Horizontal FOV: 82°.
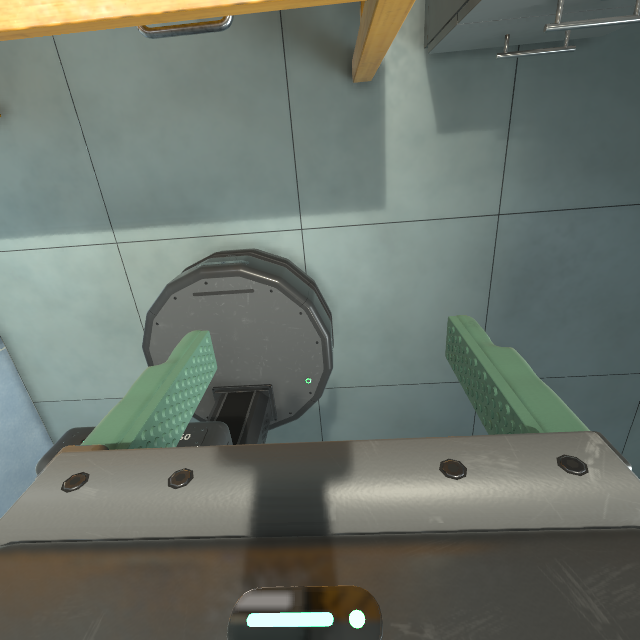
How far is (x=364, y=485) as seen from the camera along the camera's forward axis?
0.213 ft

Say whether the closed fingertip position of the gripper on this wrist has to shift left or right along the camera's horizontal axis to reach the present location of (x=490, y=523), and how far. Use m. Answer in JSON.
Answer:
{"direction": "right", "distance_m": 0.023}

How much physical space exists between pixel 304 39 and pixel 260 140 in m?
0.267

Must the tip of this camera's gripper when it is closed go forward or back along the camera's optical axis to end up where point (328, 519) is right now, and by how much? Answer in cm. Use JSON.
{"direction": "back", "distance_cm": 10.4}

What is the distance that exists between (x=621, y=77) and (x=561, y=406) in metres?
1.303

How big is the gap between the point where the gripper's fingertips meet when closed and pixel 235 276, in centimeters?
83.7

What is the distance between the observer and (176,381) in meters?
0.128

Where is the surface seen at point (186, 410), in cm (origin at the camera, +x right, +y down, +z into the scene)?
(-4.8, 3.3, 13.4)

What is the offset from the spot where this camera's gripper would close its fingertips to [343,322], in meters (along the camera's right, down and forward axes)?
(0.078, -0.001, 1.118)

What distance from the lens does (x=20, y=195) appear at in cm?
113.5

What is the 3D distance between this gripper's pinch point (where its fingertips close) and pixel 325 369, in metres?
0.917

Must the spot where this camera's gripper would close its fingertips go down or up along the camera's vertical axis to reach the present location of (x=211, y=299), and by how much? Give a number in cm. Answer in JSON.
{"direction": "up", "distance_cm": 6.5}

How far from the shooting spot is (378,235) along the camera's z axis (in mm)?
1152

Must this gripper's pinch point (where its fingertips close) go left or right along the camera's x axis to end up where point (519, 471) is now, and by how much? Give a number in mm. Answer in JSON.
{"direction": "right", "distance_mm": 32}

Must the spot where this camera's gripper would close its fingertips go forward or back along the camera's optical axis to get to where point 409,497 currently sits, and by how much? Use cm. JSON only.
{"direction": "back", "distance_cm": 10.2}

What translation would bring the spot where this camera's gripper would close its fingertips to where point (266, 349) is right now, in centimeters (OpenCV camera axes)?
(-15.5, 7.4, 88.4)

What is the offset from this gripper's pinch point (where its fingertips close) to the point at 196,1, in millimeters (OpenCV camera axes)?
(-113, -293, 164)

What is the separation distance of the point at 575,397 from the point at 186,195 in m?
1.538

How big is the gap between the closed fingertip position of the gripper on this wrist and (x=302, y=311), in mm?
834

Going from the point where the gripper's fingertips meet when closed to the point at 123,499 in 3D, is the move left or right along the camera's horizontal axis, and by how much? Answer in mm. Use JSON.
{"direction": "left", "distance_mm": 39}
